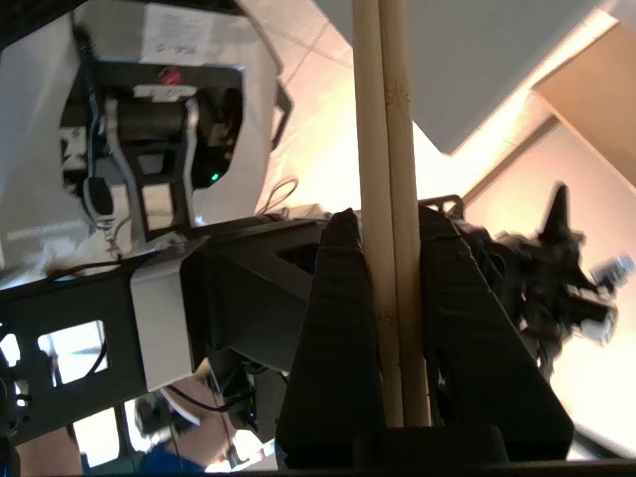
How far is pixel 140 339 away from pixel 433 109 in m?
0.378

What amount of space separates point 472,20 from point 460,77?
0.105ft

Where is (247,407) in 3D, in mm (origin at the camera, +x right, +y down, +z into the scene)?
(-92, 221, 565)

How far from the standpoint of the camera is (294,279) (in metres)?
0.439

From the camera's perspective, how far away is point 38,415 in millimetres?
425

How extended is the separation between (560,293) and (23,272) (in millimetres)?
988

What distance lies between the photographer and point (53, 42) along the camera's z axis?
0.621 meters

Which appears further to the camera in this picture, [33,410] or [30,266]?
[30,266]

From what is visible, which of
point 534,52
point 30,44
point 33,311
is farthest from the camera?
point 30,44

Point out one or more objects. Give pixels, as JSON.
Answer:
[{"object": "chopsticks", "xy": [389, 133]}]

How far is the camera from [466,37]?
0.822ft

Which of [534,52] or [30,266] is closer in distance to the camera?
[534,52]

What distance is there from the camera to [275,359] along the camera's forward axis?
1.491 feet

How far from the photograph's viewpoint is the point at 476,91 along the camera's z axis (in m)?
0.250

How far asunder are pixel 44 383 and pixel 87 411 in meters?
0.054

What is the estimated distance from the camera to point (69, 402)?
44.0 cm

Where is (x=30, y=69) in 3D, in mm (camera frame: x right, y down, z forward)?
(-408, -240, 641)

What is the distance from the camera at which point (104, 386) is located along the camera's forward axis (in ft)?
1.502
